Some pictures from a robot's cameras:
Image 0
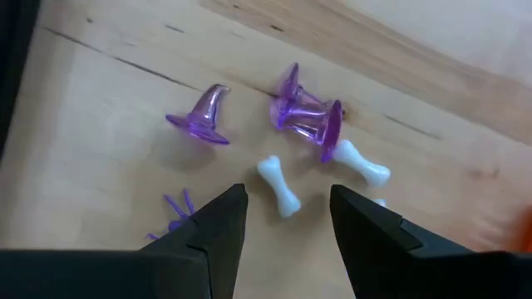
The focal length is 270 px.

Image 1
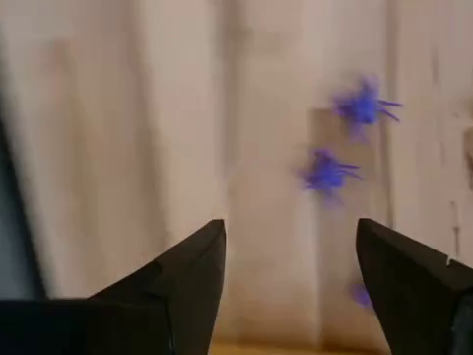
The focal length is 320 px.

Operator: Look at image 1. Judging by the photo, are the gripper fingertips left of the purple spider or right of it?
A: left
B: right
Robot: A
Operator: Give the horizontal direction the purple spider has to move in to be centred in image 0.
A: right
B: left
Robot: A
